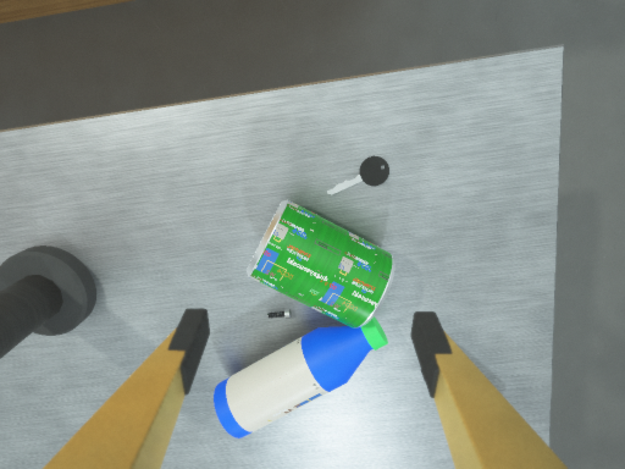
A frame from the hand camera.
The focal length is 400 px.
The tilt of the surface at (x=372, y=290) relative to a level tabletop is 20 deg.
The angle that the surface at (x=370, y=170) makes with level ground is 0 deg.
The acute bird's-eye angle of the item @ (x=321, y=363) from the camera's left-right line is 33 deg.
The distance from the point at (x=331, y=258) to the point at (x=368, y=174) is 0.09 meters.
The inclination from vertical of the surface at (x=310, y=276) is 90 deg.
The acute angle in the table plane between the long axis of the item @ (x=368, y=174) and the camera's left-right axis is 41 deg.
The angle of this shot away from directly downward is 17 deg.
